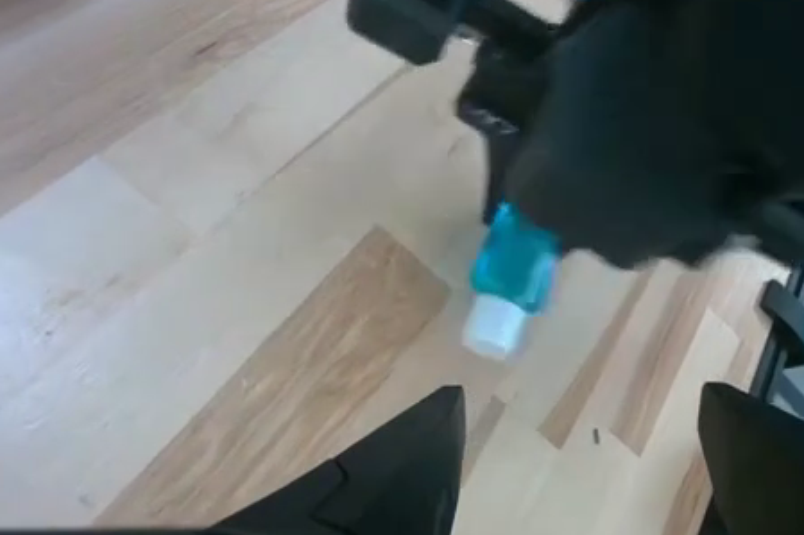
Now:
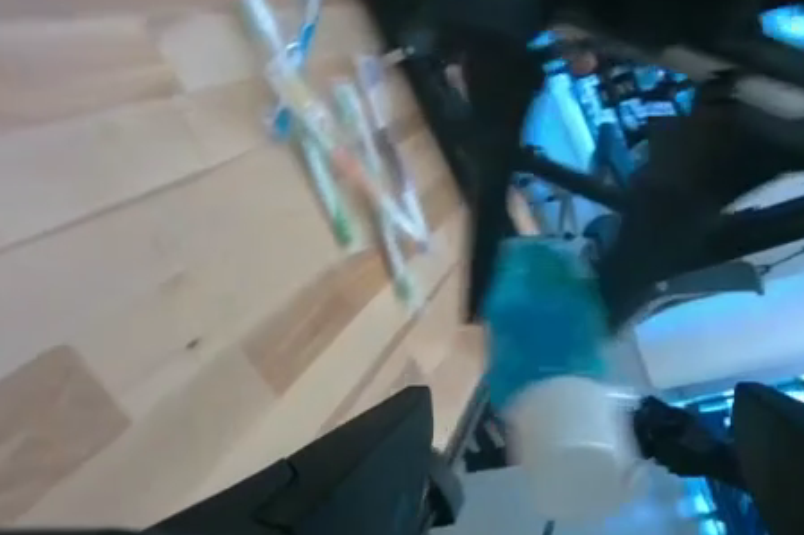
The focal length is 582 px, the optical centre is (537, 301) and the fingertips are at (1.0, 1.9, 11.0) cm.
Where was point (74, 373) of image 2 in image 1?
[394, 248]
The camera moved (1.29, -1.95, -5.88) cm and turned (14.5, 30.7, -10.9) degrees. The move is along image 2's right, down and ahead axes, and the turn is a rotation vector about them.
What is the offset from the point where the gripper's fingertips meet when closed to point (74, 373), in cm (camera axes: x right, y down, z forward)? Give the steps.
Match in image 1: (394, 248)
Lens distortion: small
Without the rotation = (394, 248) rotated by (-14.5, -30.7, 10.9) degrees = (-32, 333)
Disparity in x = -32 − 74 = -106 px
Pixels from centre = -32 − 537 = -569 px
Depth = (focal length × move right − pixels from centre × move ahead) ÷ disparity = (582 × 1.29 − (-569) × (-5.88)) ÷ (-106) = (750.78 − 3345.72) ÷ (-106) = -2594.94 ÷ (-106) = 24.5 cm
Right of the camera ≈ -19.8 cm
Down from the camera ≈ 3.1 cm
Offset = (right, down, depth) − fingertips = (-19.8, 3.1, 24.5) − (1.0, 1.9, 11.0) = (-20.8, 1.2, 13.5) cm
Between the fingers? no
